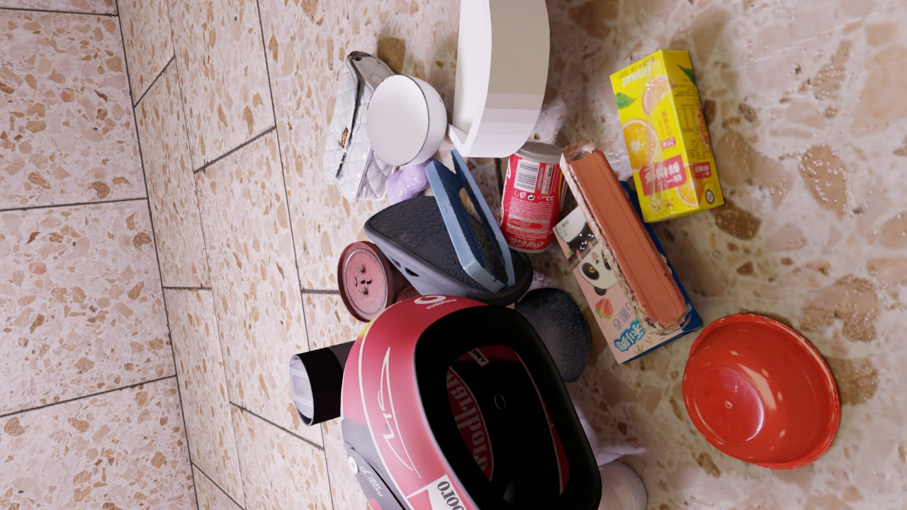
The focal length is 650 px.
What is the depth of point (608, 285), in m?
0.600
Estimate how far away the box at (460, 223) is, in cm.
73.1
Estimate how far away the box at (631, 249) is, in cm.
57.0
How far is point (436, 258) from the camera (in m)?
0.762
